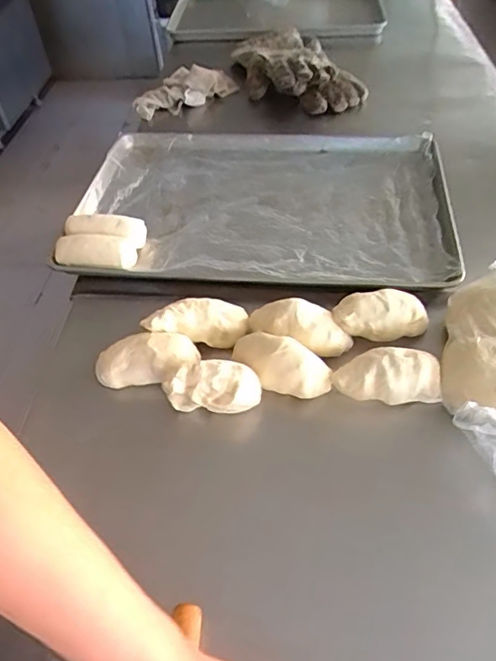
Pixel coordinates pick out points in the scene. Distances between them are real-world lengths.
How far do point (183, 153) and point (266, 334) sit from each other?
0.532 metres

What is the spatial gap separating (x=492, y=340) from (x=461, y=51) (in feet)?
3.591

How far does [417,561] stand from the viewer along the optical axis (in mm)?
530

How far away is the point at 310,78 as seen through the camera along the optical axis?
3.505 ft

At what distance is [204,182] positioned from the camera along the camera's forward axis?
0.927 m

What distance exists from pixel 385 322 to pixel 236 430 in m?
0.222

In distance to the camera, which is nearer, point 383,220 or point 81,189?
point 383,220

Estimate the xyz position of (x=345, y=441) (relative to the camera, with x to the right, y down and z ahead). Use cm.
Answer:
(11.2, 12.8, 58.9)

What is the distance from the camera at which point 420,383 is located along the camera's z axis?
557 millimetres

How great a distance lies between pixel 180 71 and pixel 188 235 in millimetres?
558

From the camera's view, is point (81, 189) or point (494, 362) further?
point (81, 189)

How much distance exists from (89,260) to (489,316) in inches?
21.36

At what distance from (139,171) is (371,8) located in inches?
31.87

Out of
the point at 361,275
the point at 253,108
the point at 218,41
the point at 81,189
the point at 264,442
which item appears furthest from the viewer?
the point at 81,189

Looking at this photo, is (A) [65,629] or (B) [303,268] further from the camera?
(B) [303,268]

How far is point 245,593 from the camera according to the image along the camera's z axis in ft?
1.812

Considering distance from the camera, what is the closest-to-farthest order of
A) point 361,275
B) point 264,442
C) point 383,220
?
point 264,442, point 361,275, point 383,220

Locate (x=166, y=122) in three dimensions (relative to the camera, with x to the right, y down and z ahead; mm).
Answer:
(-183, -466, 1143)

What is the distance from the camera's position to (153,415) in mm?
625

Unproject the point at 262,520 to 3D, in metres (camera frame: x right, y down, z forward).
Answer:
(0.017, 0.216, 0.579)

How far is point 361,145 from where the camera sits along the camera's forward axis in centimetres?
96.1

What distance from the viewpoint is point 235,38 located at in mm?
1303

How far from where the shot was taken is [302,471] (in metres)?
0.588
